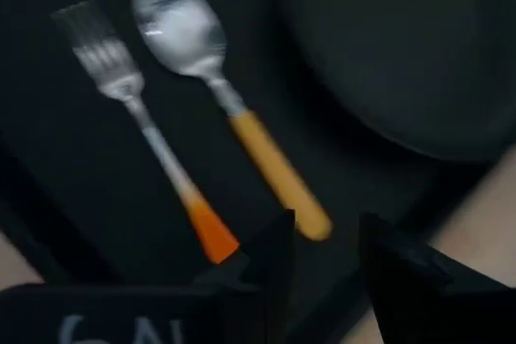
The plate at pixel (426,66) sits on which side of the fingers, left or right?
Answer:
The side of the gripper that the plate at pixel (426,66) is on is the right.
Is the target, the fork at pixel (172,171), left or right of where the fingers are?
Answer:
With the gripper as reference, the fork at pixel (172,171) sits to the left.
How far is it, along the gripper's heading, from the fingertips to the plate at pixel (426,66)?
Answer:
The axial distance from the jaws to the plate at pixel (426,66) is 0.162 meters.
Does the robot need to move its hand up or down, as its camera sees things, to point at the plate at pixel (426,66)?
Answer:
In my own camera frame, to point at the plate at pixel (426,66) I have to go up.
